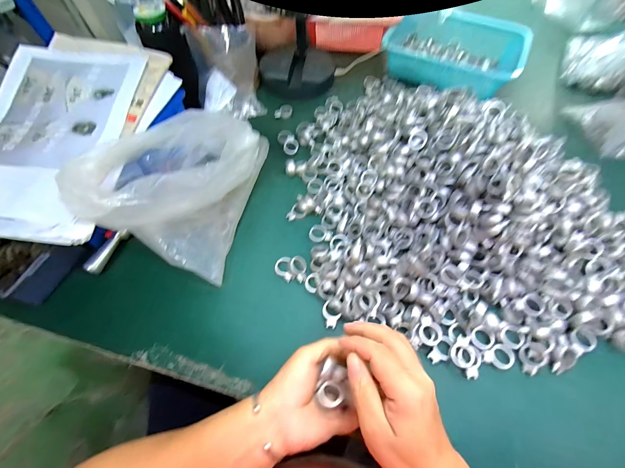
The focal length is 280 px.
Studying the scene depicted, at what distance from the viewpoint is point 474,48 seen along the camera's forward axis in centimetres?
63.1

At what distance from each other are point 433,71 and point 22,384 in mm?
1660

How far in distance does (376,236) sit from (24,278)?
45.0 centimetres

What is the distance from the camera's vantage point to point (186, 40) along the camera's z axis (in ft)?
1.629

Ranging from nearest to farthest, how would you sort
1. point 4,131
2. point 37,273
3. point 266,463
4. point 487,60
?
point 266,463, point 37,273, point 4,131, point 487,60

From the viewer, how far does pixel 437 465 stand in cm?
21.1

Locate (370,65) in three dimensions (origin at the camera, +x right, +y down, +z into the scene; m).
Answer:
(0.126, -0.365, 0.614)

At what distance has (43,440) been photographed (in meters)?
1.000

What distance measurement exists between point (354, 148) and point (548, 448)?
453 millimetres

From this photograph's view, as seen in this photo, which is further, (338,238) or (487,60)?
(487,60)

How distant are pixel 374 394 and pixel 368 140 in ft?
1.217

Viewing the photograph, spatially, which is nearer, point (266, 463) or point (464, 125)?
point (266, 463)

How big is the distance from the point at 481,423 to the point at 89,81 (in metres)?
0.690

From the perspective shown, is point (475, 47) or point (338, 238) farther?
point (475, 47)

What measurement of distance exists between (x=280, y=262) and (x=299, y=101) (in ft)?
1.247

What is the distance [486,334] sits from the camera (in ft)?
1.141

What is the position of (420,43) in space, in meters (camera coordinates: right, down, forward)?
(0.244, -0.434, 0.643)

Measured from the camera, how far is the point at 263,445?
0.245 metres

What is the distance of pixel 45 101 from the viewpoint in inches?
16.50

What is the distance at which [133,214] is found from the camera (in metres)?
0.349

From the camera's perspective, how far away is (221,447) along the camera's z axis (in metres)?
0.243

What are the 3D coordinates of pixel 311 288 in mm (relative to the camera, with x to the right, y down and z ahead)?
(-1, 74, 383)

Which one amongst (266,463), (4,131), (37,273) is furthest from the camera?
(4,131)
